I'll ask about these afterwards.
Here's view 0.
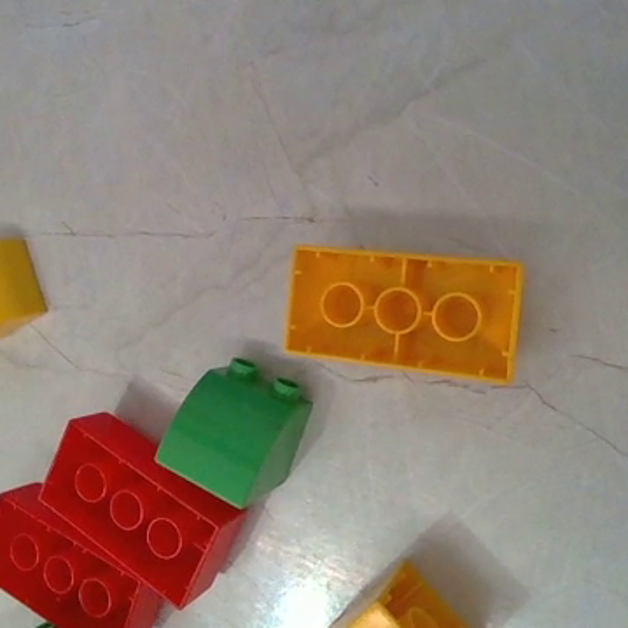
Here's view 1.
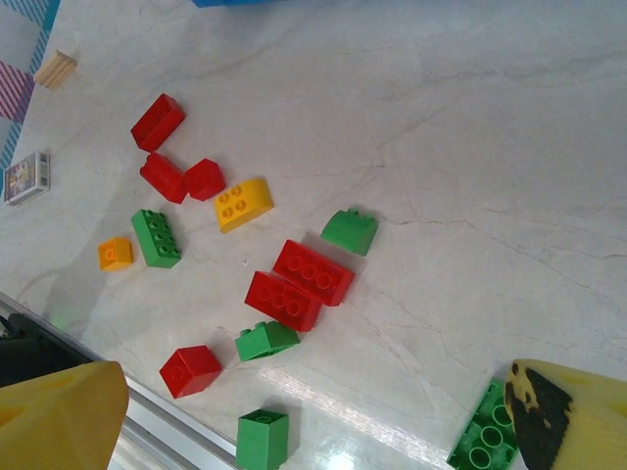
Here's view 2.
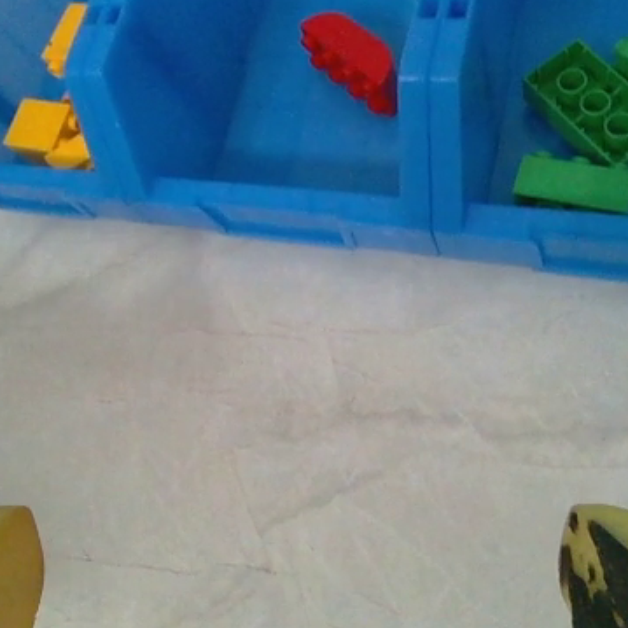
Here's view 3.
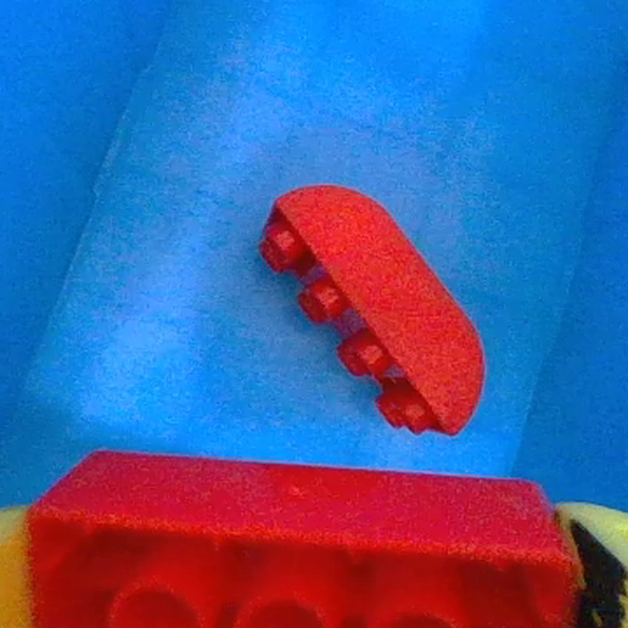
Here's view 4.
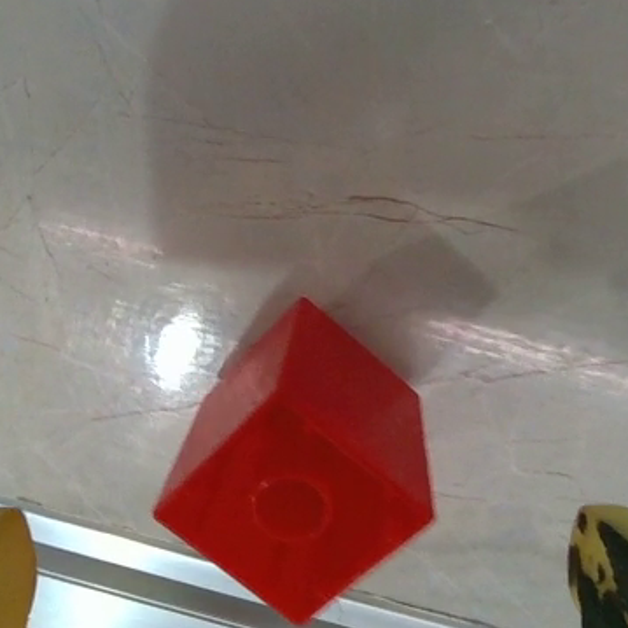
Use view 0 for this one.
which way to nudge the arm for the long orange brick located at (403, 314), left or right Right.
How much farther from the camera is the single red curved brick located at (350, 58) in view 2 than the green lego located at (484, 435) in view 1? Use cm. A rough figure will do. 10 centimeters.
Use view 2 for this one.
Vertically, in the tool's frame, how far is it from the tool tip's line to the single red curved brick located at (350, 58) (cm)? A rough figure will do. Up by 2 centimeters.
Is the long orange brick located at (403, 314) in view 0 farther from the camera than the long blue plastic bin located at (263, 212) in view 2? No.
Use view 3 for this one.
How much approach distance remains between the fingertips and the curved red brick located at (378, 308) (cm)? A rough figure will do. 6 centimeters.
